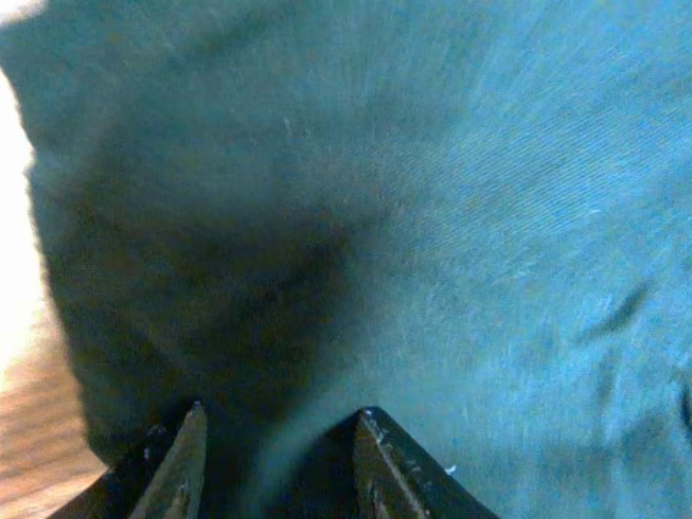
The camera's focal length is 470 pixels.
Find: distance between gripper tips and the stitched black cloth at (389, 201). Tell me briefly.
5 cm away.

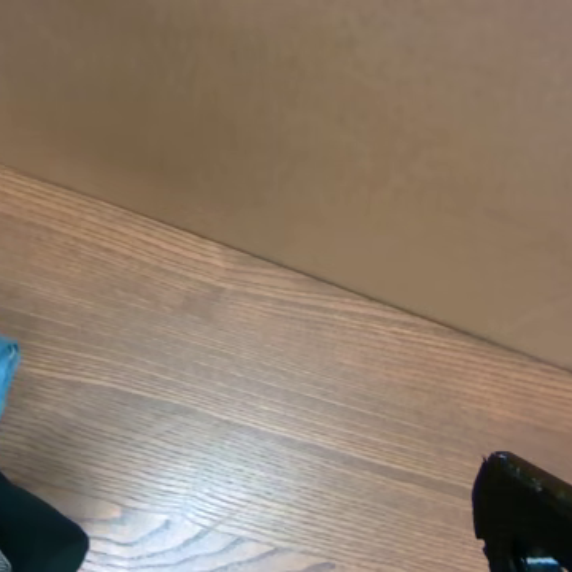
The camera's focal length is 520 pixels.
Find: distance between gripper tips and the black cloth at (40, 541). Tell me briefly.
29 cm away.

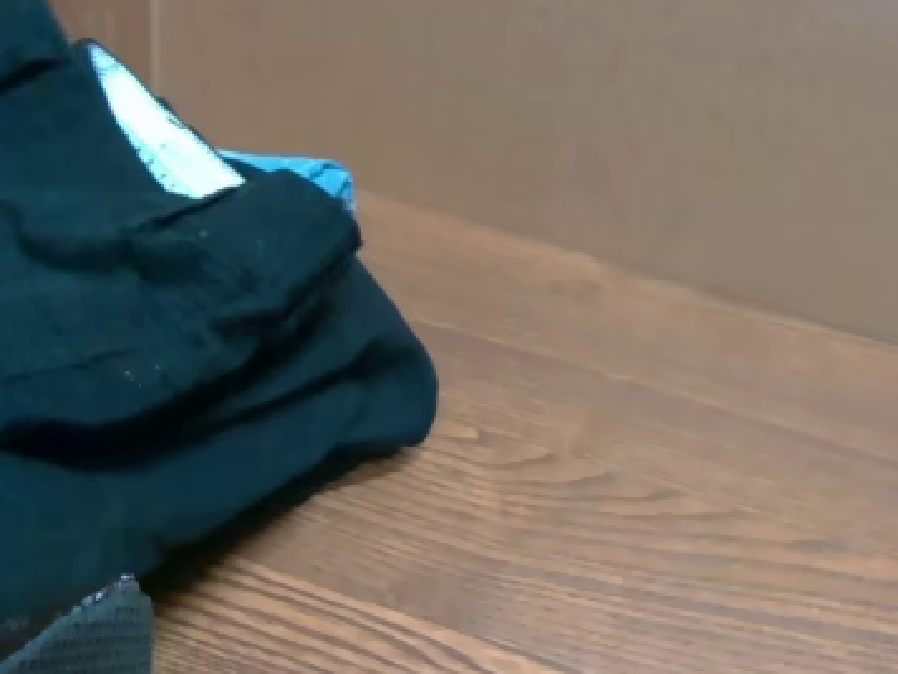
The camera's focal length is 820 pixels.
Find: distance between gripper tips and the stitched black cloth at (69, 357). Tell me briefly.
20 cm away.

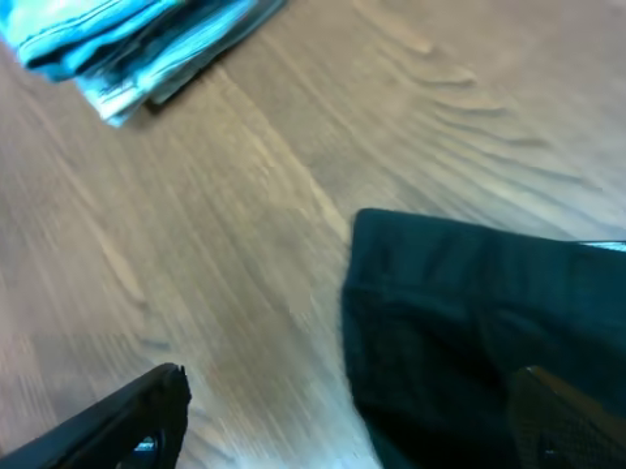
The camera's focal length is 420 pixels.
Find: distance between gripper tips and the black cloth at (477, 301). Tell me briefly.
16 cm away.

